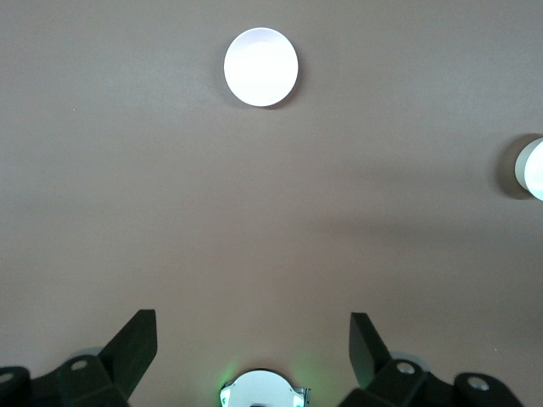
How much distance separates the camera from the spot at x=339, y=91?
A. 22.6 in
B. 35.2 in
A
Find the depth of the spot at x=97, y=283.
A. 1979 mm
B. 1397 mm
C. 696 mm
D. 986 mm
C
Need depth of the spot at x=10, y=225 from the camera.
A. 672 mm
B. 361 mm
A
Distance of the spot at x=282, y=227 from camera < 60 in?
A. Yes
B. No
A
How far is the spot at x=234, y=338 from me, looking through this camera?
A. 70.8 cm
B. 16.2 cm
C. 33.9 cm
A
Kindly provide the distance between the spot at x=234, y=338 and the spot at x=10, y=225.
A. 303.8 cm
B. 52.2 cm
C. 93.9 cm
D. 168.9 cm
B
